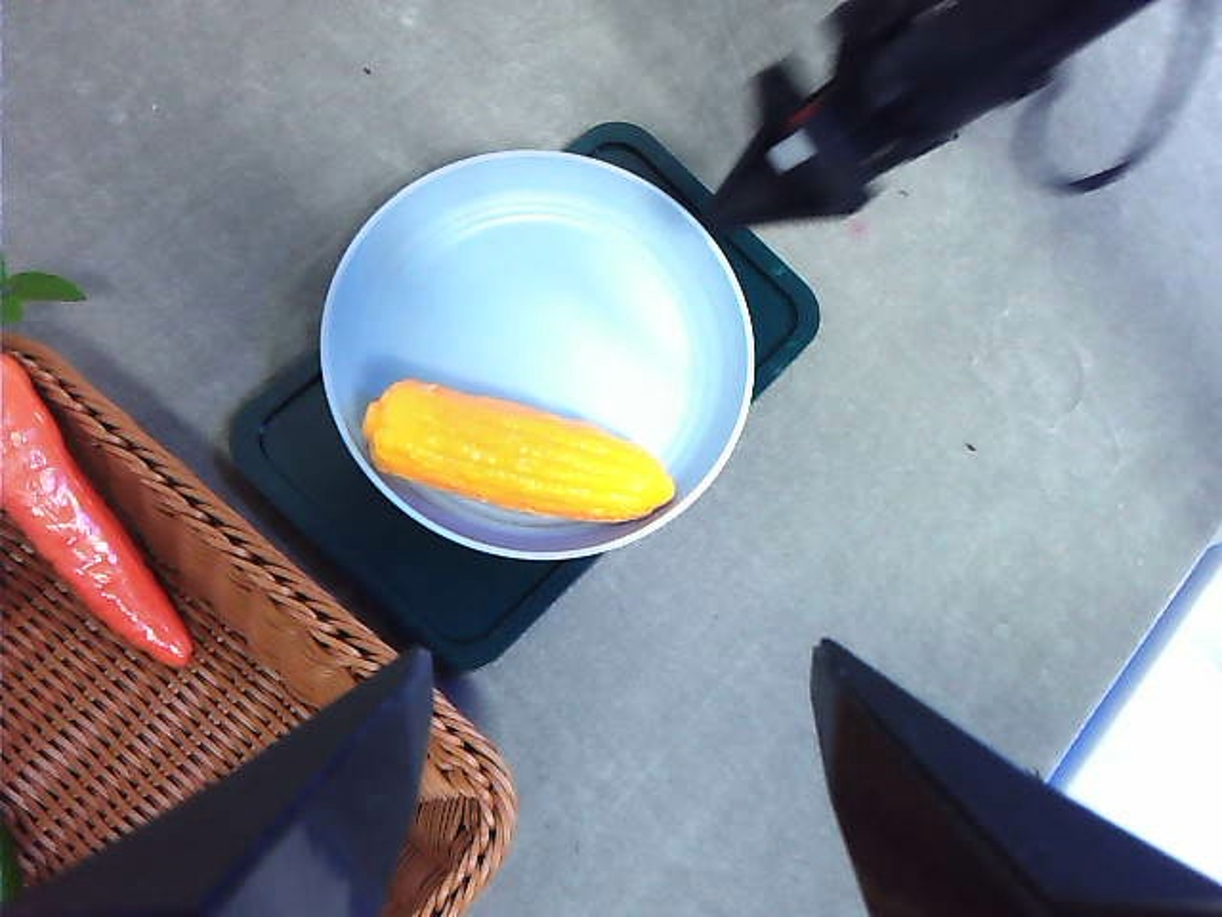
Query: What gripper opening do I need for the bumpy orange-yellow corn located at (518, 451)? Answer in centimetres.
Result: 4.8 centimetres
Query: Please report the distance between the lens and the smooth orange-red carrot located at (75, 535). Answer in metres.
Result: 0.337 metres
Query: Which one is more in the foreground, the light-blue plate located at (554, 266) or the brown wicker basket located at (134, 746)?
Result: The brown wicker basket
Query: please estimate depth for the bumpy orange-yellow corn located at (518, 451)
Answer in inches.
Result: 15.1 inches
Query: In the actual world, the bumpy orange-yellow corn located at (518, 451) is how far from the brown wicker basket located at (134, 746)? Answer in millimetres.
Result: 196 millimetres
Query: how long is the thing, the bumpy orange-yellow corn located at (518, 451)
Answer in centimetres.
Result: 14.1 centimetres
